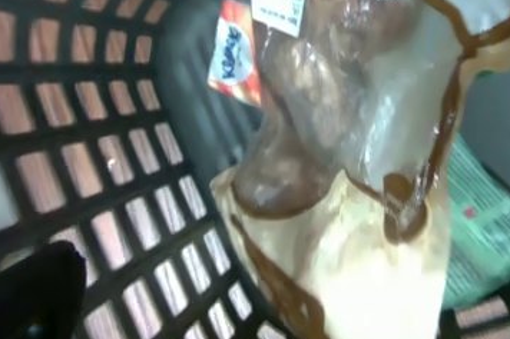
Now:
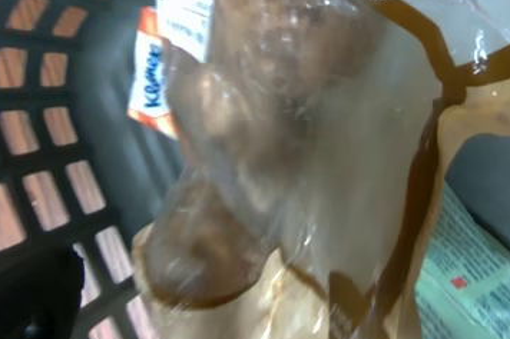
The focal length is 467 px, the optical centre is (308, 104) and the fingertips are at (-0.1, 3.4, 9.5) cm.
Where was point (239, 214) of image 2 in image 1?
[310, 149]
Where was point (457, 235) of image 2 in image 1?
[469, 175]
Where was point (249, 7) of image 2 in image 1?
out of view
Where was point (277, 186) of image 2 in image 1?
[342, 125]
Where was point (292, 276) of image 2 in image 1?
[354, 187]
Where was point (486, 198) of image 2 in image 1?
[490, 152]
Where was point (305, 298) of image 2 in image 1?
[364, 201]
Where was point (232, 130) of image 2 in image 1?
[315, 84]
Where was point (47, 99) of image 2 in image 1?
[137, 73]
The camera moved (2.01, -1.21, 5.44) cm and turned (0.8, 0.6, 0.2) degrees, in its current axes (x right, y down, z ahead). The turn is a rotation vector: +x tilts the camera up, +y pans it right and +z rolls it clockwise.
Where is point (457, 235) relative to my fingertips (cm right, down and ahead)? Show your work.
Same point in image 1: (469, 175)
Lens distortion: small
With the camera's turn undone = (469, 175) rotated by (-0.8, -0.6, -0.2) degrees = (464, 181)
Disparity in y = 181 - 235 = -54 px
Pixels from centre = 181 - 104 = 77 px
Depth = (focal length · move down - pixels from centre · move ahead) / disparity = (467 · (-1.21) - 77 · 5.44) / (-54) = (-565.07 - 418.88) / (-54) = -983.95 / (-54) = 18.2 cm
Right of the camera = (x - centre x) · depth / focal length = (457 - 308) · 18.2 / 467 = 5.8 cm
Down from the camera = (y - centre y) · depth / focal length = (235 - 104) · 18.2 / 467 = 5.1 cm
From the fingertips = (right, down, depth) - fingertips = (5.8, 5.1, 18.2) - (-0.1, 3.4, 9.5) = (5.9, 1.7, 8.7) cm
Is that point where the fingertips would close? no
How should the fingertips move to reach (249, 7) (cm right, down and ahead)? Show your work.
Same point in image 1: out of view, so can't triangulate
Depth by eye ≈ 11.7 cm
Right of the camera = (x - centre x) · depth / focal length = (249 - 308) · 11.7 / 467 = -1.5 cm
Down from the camera = (y - centre y) · depth / focal length = (7 - 104) · 11.7 / 467 = -2.4 cm
From the fingertips = (right, down, depth) - fingertips = (-1.5, -2.4, 11.7) - (-0.1, 3.4, 9.5) = (-1.4, -5.8, 2.2) cm
Is that point where the fingertips would close? no
